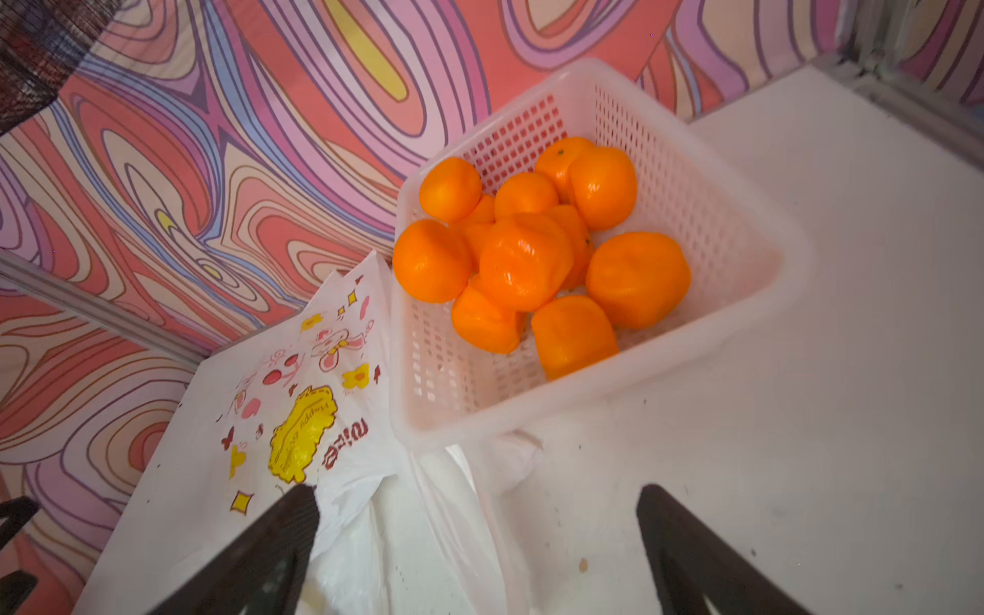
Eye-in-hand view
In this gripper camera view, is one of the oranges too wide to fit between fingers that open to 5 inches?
no
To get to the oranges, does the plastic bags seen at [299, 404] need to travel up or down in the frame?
up
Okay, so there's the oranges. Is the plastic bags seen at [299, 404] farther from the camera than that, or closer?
farther
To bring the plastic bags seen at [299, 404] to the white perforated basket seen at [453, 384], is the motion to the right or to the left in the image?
right
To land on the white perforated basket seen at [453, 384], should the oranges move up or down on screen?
down
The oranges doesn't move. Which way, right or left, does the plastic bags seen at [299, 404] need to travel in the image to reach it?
right
